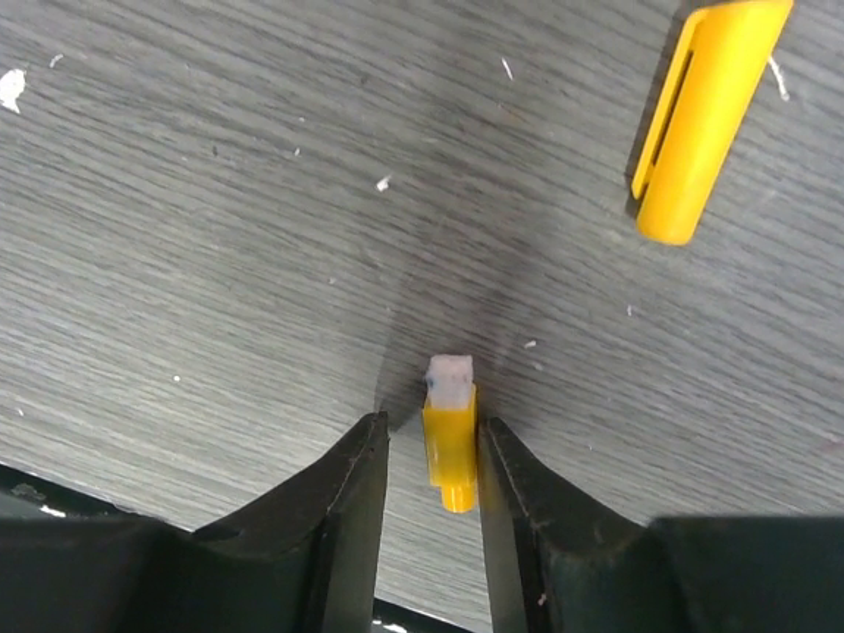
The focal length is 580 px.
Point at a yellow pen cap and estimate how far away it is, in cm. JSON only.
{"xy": [730, 37], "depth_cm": 9.3}
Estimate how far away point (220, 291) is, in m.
0.138
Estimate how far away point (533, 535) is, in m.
0.074
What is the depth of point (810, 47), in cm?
10.1
